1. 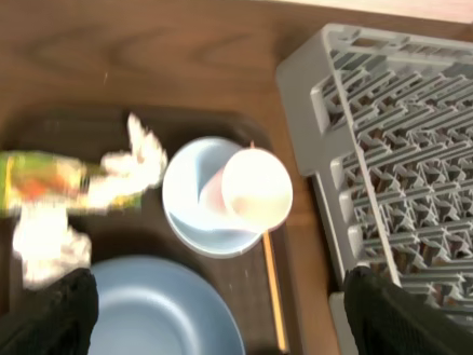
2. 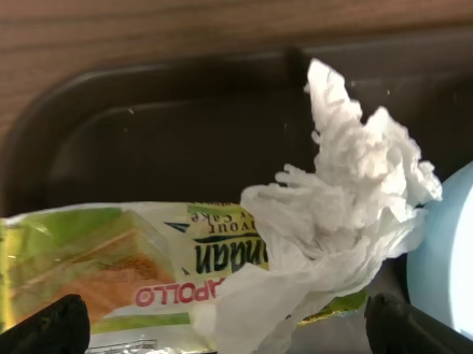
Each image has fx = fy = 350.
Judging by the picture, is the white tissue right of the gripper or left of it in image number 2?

Right

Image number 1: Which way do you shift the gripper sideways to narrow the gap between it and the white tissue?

Left

